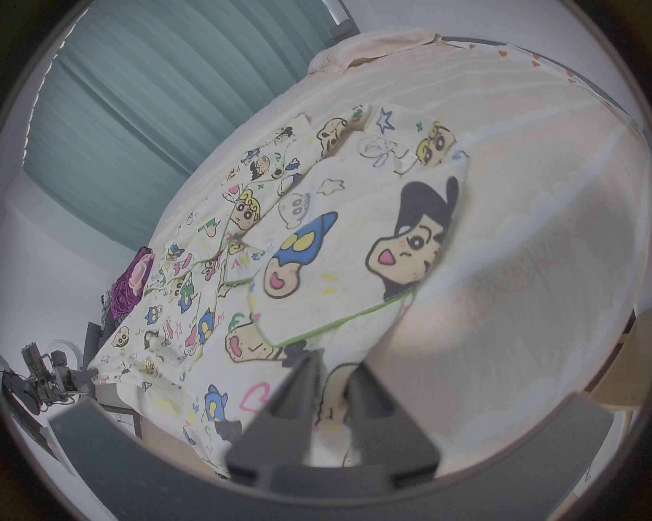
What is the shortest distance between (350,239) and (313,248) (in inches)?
0.74

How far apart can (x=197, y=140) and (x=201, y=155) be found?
137 mm

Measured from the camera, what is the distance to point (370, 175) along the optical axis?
0.405ft

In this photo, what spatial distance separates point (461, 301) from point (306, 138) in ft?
0.691

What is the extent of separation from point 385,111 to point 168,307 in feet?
1.222

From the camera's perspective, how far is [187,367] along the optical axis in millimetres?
127

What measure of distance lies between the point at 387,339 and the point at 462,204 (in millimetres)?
87

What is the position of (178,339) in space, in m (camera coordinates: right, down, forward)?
(-0.183, 0.098, 0.167)

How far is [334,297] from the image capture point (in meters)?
0.081

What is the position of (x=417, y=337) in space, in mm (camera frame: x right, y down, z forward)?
(42, 35, 71)

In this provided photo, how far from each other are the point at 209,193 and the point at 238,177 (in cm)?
17.1

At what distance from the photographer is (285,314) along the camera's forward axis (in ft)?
0.290

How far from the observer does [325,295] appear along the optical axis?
82 mm

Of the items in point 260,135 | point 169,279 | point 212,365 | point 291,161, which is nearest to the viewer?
point 212,365

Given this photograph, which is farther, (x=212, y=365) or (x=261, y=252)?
(x=261, y=252)

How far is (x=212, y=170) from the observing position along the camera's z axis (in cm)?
51.4

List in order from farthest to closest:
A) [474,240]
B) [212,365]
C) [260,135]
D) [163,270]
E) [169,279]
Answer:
[260,135], [163,270], [169,279], [212,365], [474,240]

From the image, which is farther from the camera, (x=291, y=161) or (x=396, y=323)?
(x=291, y=161)

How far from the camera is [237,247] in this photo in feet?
0.539

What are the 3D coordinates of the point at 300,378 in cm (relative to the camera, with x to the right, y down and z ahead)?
(-1.1, 5.0, 6.6)

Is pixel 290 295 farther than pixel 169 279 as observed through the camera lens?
No

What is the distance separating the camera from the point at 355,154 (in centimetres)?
14.5

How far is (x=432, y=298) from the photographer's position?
75 millimetres
